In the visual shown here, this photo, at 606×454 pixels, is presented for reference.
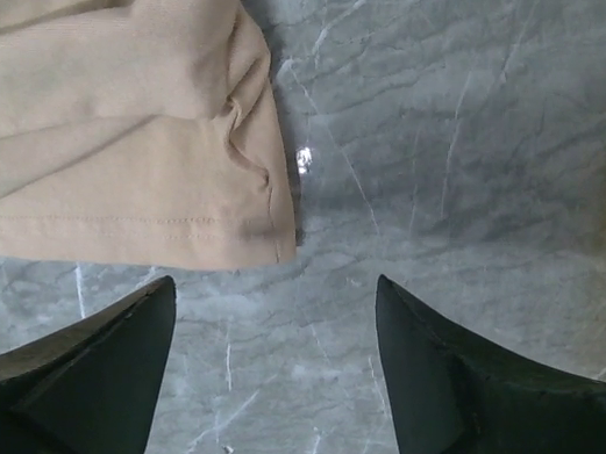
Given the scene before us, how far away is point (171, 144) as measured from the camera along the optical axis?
0.555ft

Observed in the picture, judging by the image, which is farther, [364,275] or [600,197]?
[364,275]

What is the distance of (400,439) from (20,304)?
0.669 ft

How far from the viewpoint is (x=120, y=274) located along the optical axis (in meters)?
0.20

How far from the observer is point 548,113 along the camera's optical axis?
141 mm

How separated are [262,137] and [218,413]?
15.4 cm

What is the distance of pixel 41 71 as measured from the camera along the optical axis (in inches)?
5.28

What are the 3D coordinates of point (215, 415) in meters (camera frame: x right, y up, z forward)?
(-0.046, -0.099, 0.237)

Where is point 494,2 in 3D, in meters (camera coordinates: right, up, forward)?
(0.054, 0.063, 0.130)

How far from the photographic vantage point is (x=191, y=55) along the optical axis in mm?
127

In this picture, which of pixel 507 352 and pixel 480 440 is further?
pixel 507 352

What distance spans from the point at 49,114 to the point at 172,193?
5.0 cm

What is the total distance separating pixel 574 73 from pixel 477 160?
3.6 cm

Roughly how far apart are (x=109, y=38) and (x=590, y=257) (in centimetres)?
16.9

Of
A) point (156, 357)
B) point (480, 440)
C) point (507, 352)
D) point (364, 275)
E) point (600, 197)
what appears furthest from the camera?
point (364, 275)

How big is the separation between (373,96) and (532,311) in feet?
0.33

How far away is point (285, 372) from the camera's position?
0.699ft

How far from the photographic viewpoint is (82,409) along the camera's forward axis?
8.2 cm

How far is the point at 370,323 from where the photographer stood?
0.626ft

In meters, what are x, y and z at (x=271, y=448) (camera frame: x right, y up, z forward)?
(-0.017, -0.119, 0.242)

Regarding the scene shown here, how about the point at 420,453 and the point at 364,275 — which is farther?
the point at 364,275

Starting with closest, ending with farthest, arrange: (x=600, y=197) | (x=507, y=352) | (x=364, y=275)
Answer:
(x=507, y=352)
(x=600, y=197)
(x=364, y=275)

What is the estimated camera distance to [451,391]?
77mm
